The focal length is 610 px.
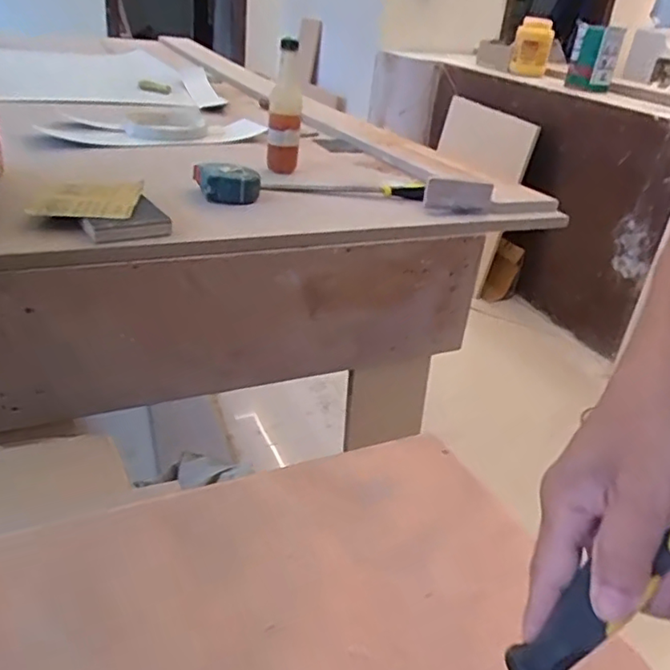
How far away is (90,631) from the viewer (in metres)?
0.443

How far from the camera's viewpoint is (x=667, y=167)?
6.122 feet

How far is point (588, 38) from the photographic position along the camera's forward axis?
2266mm

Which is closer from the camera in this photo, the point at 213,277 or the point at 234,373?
the point at 213,277

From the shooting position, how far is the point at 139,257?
2.339 ft

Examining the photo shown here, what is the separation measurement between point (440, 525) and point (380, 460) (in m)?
0.097

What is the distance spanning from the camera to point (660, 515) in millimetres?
247

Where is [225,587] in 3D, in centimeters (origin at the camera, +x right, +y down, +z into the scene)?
(-8.8, 20.2, 48.7)

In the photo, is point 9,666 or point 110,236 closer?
point 9,666

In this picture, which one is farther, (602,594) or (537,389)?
(537,389)

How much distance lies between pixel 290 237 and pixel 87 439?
1.139 feet

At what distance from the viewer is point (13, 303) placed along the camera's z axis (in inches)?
26.57

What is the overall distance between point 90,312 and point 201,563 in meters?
0.350

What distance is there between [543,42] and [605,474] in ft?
8.912

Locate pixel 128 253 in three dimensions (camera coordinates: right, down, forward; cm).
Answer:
(-24.0, -9.5, 70.7)

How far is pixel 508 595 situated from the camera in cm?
49.8

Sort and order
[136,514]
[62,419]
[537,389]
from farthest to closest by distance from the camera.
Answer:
[537,389] → [62,419] → [136,514]

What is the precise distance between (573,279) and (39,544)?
7.341 feet

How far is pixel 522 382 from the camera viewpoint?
230.1cm

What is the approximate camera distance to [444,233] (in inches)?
36.25

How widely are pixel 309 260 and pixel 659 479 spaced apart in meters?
0.608

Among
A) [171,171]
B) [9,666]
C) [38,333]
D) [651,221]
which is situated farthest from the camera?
[651,221]

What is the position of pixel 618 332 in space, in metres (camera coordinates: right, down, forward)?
(1.043, -0.010, 2.240)
